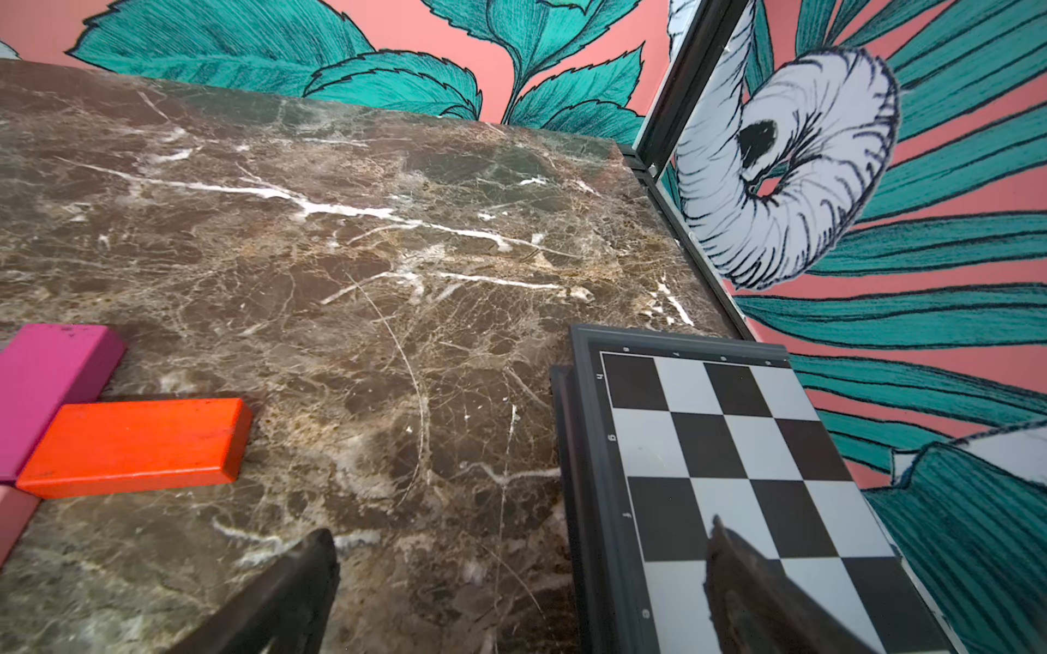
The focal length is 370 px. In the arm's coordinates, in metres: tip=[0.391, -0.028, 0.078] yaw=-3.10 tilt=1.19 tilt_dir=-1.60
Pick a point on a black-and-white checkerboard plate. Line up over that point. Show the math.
Black-and-white checkerboard plate: at (696, 437)
Spot straight below the gripper: (490, 591)
Gap right in the image ~ 0.084 m
Gap up in the image ~ 0.053 m
Image right, in the arm's axes = (cos(yaw), sin(yaw)) = (cos(-3.10), sin(-3.10)) = (-0.999, -0.042)
Image up, in the arm's axes = (-sin(yaw), cos(yaw)) = (0.042, -0.999)
Move = gap right * image right + gap up * image up = 0.084 * (-0.999, -0.042) + 0.053 * (0.042, -0.999) = (-0.082, -0.056) m
New position = tip + move = (0.391, -0.028) + (-0.082, -0.056) = (0.309, -0.084) m
Length of the move = sqrt((-0.082)**2 + (-0.056)**2) = 0.099 m
Lined up already (within 0.02 m)? 0.099 >= 0.02, so no
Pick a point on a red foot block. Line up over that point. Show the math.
Red foot block: at (172, 443)
Spot straight below the gripper: (490, 591)
Gap right in the image ~ -0.126 m
Gap up in the image ~ 0.037 m
Image right, in the arm's axes = (cos(yaw), sin(yaw)) = (cos(-3.10), sin(-3.10)) = (-0.999, -0.042)
Image up, in the arm's axes = (-sin(yaw), cos(yaw)) = (0.042, -0.999)
Move = gap right * image right + gap up * image up = -0.126 * (-0.999, -0.042) + 0.037 * (0.042, -0.999) = (0.127, -0.032) m
New position = tip + move = (0.391, -0.028) + (0.127, -0.032) = (0.518, -0.060) m
Length of the move = sqrt(0.127**2 + (-0.032)**2) = 0.131 m
Lined up already (within 0.02 m)? 0.131 >= 0.02, so no
